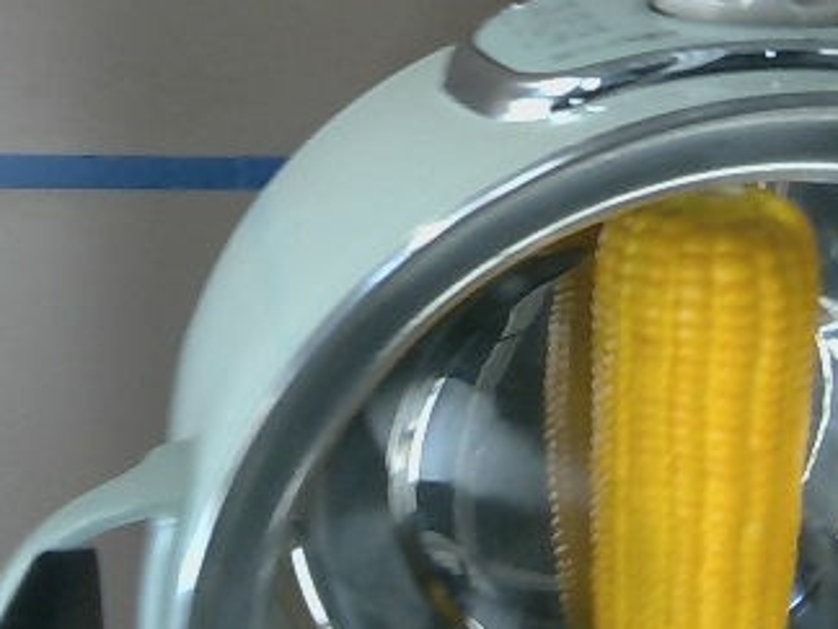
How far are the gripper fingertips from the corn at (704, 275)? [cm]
Distance is 10.2 cm.
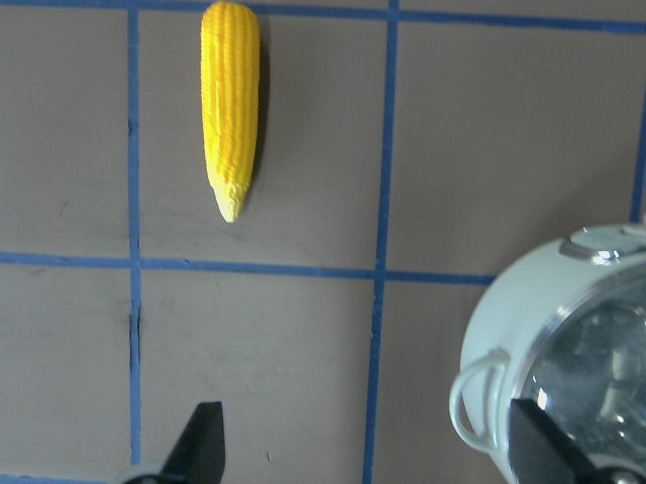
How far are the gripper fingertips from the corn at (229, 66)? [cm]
Distance is 33.9 cm.
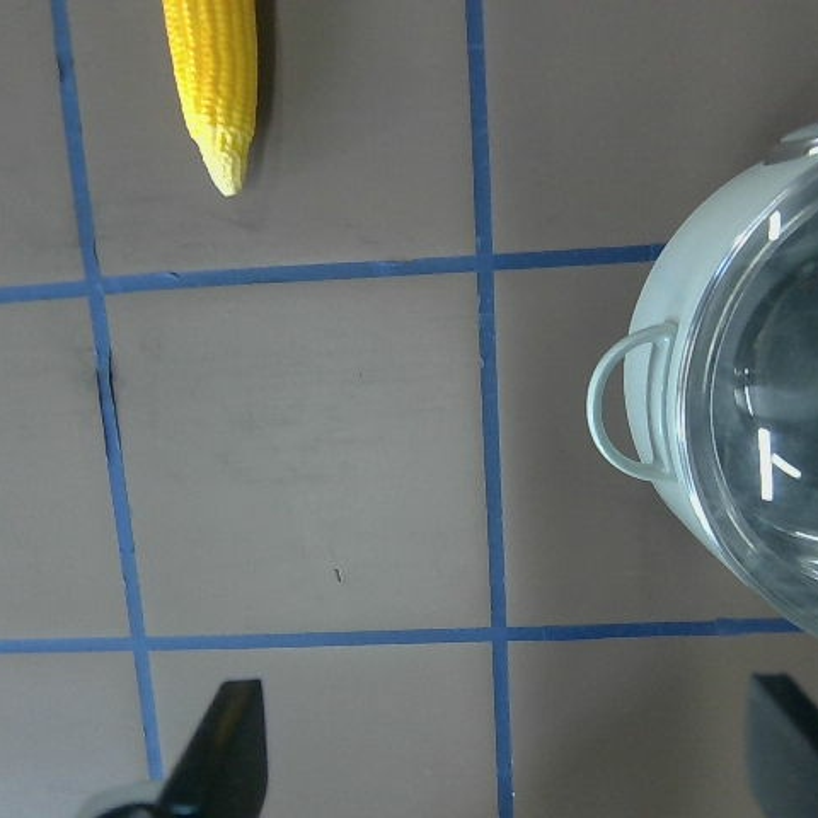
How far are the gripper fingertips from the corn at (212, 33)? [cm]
Distance is 38.8 cm.
